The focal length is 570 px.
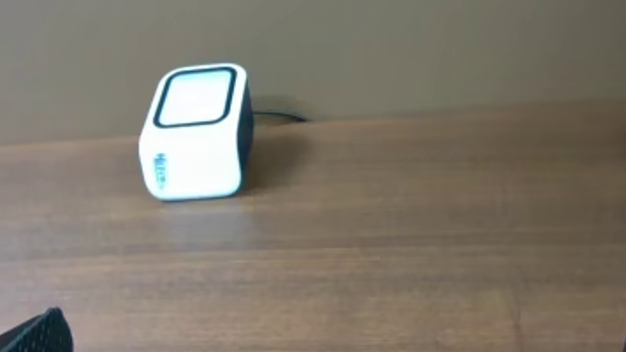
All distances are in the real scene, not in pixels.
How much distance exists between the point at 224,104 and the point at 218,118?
19mm

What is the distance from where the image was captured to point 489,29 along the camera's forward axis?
569 mm

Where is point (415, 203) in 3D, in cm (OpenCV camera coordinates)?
(8.6, 2.2, 47.3)

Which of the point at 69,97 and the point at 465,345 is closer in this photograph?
the point at 465,345

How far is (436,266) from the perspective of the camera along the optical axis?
1.309 feet

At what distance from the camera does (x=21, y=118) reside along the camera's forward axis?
0.69 m

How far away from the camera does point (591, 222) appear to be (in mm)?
416

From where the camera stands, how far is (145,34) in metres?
0.62

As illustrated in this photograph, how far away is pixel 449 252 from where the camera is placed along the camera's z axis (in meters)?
0.41

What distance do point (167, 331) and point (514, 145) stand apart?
13.63 inches

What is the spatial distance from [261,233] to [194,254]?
0.177 ft

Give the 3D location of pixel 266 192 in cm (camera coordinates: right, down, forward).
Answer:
(-4.1, 1.4, 52.2)

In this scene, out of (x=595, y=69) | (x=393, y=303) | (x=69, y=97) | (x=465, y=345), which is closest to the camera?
(x=465, y=345)

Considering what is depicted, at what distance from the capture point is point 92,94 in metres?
0.66

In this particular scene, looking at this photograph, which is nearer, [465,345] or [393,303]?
[465,345]

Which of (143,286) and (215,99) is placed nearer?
(143,286)

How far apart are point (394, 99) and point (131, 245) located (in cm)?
31.1

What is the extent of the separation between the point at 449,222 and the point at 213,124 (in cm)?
22.1

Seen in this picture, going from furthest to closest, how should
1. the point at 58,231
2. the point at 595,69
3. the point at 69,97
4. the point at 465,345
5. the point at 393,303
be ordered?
1. the point at 69,97
2. the point at 595,69
3. the point at 58,231
4. the point at 393,303
5. the point at 465,345

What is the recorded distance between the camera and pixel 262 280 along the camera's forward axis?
416 mm

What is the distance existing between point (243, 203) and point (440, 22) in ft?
0.89

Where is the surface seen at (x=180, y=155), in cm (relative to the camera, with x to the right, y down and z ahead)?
(-11.5, -1.8, 50.5)

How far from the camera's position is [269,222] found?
47.8cm
